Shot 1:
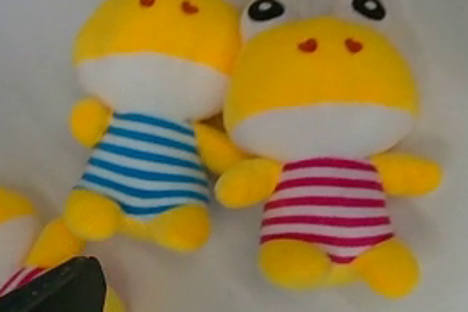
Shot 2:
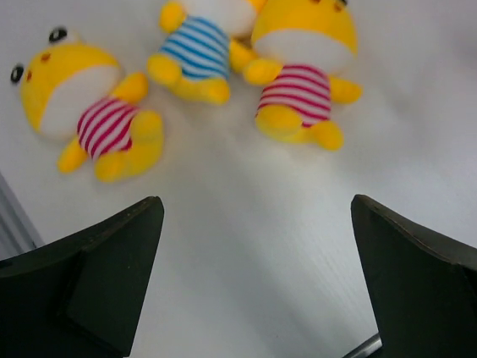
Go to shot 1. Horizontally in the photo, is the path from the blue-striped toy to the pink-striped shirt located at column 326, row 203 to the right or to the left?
right
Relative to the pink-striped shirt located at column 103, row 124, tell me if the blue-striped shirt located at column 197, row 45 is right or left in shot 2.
right
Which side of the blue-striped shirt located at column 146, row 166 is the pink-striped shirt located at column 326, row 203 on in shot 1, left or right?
right
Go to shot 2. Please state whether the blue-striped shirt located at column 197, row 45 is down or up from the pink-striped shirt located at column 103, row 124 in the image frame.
up
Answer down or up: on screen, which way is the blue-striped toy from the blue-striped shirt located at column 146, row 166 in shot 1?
up
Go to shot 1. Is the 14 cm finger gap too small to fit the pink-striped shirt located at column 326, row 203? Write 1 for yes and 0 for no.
0
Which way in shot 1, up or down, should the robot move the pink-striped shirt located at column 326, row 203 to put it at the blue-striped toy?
up
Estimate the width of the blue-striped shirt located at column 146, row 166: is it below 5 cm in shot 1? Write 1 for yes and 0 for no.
0
